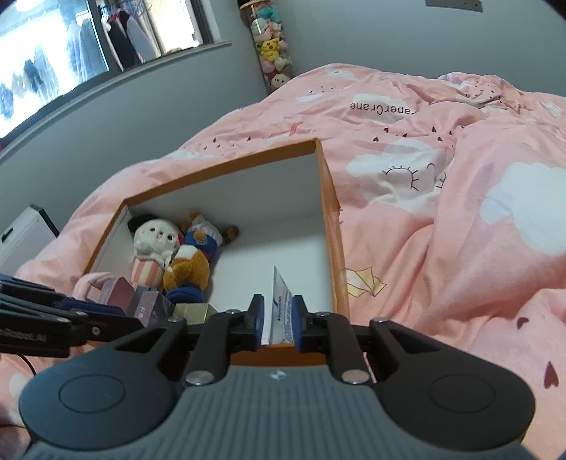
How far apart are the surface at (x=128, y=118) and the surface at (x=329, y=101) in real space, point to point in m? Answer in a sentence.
They're about 1.174 meters apart.

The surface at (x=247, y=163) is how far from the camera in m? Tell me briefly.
Approximately 0.295 meters.

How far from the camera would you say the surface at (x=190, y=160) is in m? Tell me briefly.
0.486 meters.

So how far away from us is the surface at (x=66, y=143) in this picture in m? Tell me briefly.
Around 0.946 meters.

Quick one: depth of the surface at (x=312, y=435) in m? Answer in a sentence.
It's roughly 0.038 meters from the lens.

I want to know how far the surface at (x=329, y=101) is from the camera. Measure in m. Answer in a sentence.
The depth is 0.629 meters.

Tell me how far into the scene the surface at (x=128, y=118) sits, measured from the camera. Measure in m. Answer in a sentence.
The camera is 1.202 meters from the surface at (x=128, y=118).

